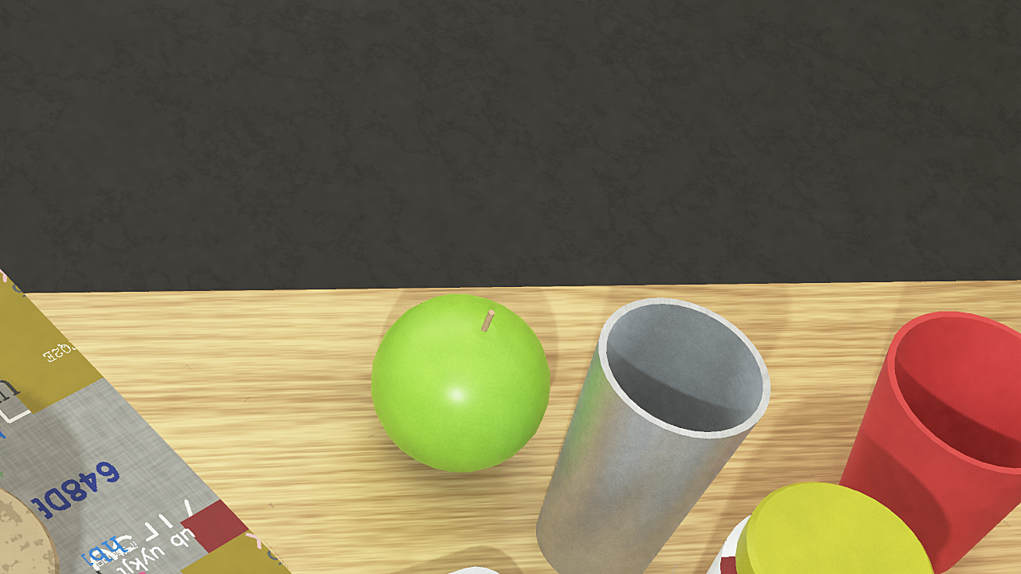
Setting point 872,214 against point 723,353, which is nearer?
point 723,353

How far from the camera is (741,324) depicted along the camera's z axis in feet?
3.790

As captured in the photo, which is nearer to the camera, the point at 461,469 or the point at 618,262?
the point at 461,469

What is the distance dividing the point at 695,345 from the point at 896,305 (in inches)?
8.61

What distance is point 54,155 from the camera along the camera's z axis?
2.421m

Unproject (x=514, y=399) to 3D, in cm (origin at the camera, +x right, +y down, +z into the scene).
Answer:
(0.1, 4.3, 101.0)

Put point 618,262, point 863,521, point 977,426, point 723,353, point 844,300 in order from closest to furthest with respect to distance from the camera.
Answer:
1. point 863,521
2. point 723,353
3. point 977,426
4. point 844,300
5. point 618,262

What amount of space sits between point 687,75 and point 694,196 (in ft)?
0.596

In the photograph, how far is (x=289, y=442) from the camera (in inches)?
40.72

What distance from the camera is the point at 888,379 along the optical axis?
103.4 cm

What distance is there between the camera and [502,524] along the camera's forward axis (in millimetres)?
1039

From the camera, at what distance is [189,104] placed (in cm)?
251.9

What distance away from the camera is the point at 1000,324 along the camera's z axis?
1.073 metres

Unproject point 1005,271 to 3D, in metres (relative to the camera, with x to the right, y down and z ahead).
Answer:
(0.509, -0.016, 2.710)

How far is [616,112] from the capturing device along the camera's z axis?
2697mm

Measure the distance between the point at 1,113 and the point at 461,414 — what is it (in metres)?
1.516

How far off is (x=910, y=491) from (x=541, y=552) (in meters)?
0.148

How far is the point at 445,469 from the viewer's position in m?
1.031

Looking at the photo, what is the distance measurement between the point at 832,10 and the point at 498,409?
1979mm

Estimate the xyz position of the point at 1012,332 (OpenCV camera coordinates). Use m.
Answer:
(0.204, 0.018, 1.073)

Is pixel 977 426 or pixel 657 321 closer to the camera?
pixel 657 321

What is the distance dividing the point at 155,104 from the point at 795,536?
1663 millimetres

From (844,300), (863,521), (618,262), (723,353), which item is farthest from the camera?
(618,262)
